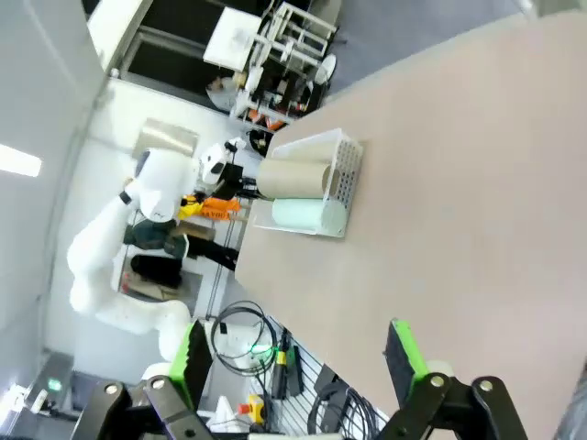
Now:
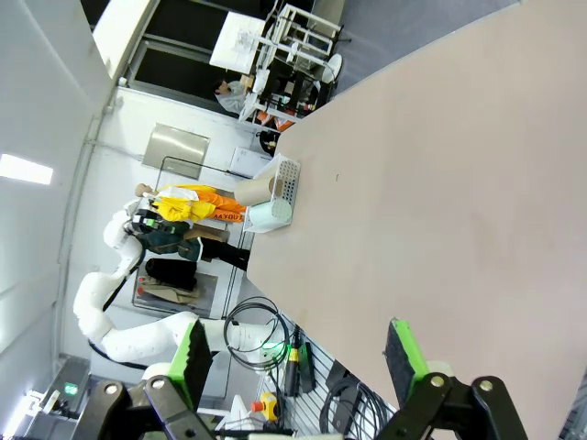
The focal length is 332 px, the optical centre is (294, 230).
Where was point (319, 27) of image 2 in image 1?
[315, 27]
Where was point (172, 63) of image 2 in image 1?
[166, 58]
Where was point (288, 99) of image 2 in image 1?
[280, 98]
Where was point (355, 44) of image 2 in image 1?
[350, 46]
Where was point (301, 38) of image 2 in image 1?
[296, 38]
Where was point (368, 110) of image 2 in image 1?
[366, 116]
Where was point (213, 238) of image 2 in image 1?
[199, 236]
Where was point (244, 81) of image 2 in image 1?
[237, 78]
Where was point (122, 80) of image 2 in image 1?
[115, 71]
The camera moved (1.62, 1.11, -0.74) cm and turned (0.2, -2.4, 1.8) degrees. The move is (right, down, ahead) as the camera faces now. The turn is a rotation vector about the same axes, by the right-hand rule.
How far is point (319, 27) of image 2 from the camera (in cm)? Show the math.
Same point in image 1: (315, 27)
Lens distortion: too large to triangulate
Depth by eye ≈ 337.8 cm
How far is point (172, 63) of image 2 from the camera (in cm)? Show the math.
Same point in image 1: (166, 58)
Lens distortion: too large to triangulate
Depth by eye ≈ 401.2 cm
